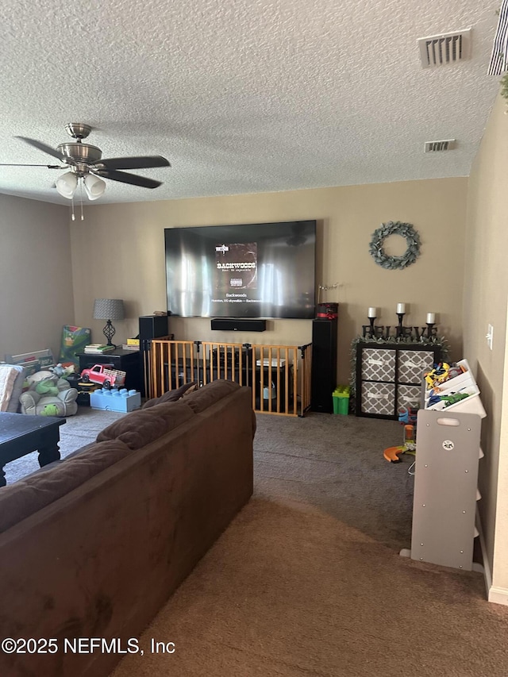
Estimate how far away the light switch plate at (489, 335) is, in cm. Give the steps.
Edges: (490, 324), (489, 348)
True span ≈ 13.6 cm
Span in pixels = √((490 - 489)² + (348 - 324)²) = 24 px
Focal length ≈ 450 px
Depth = focal length · true span / span in pixels = 450 · 13.6 / 24 = 255.0 cm
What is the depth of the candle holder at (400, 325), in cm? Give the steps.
Edges: (401, 311), (398, 338)
True span ≈ 29.0 cm
Span in pixels = √((401 - 398)² + (338 - 311)²) = 27 px
Depth = focal length · true span / span in pixels = 450 · 29.0 / 27 = 483.3 cm
